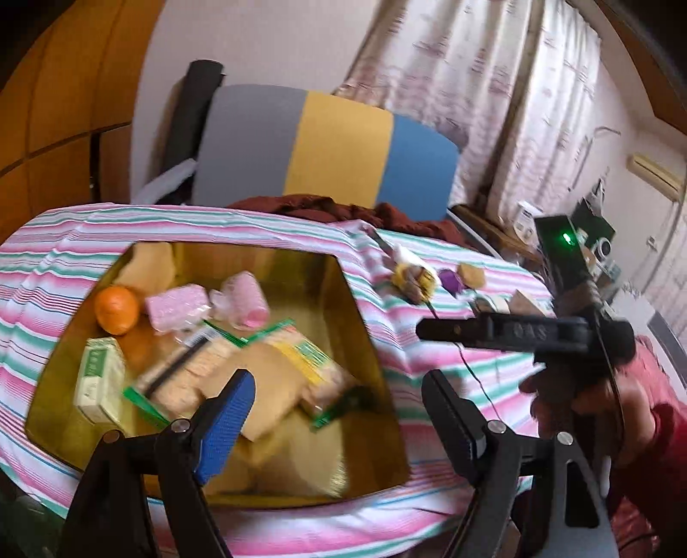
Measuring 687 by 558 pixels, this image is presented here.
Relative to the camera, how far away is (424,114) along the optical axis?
1005 millimetres

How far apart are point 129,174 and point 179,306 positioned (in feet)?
4.515

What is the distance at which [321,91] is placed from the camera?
3.118ft

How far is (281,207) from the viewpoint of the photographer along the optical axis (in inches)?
27.33

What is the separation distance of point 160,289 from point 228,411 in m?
0.237

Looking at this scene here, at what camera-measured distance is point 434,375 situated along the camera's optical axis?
0.104 meters

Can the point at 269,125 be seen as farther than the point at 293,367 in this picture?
Yes

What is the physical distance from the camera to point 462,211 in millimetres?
1276

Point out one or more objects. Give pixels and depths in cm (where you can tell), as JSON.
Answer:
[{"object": "gold box", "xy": [365, 344], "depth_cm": 23.1}, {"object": "green-and-white carton", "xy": [99, 382]}, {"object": "dark red cloth", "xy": [335, 210], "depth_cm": 77.0}]

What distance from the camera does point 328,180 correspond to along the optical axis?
38.17 inches

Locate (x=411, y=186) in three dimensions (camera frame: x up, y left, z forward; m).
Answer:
(0.493, -0.322, 1.059)

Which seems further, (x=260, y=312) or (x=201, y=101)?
(x=201, y=101)

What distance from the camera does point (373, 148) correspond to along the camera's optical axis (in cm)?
94.7

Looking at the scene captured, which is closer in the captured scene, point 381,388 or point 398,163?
point 381,388

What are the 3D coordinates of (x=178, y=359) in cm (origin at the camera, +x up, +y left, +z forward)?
(-4.9, 13.0, 18.2)

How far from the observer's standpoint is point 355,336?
0.825ft

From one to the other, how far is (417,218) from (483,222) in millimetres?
389

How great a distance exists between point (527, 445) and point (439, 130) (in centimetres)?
139.7
